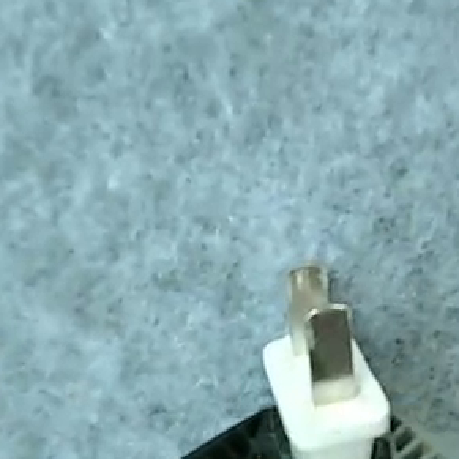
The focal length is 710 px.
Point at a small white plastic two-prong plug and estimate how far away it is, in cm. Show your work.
Location: (333, 404)
Edge pixels: (284, 426), (387, 400)
Apparent span = sqrt((387 - 284)^2 + (426 - 400)^2) = 106 px
Actual span: about 1.6 cm
Depth = focal length * actual span / apparent span = 710 * 1.6 / 106 = 10.7 cm
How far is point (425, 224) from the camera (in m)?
0.109
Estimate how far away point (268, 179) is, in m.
0.101
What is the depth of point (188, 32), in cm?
9.1
